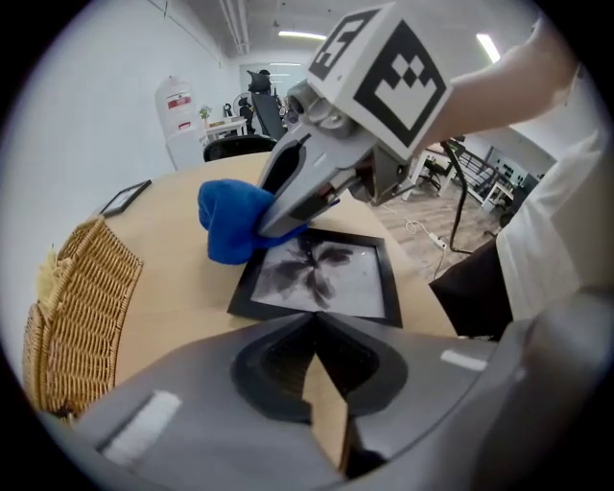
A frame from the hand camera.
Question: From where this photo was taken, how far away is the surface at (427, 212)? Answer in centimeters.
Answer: 171.3 cm

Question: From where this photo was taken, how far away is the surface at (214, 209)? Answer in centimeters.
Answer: 11.2 cm

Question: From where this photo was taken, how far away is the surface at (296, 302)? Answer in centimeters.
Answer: 12.4 cm

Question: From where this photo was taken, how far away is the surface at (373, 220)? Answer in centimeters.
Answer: 21.4 cm

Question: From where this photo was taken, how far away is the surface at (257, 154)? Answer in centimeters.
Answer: 39.1 cm

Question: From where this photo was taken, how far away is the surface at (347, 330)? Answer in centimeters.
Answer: 6.2 cm

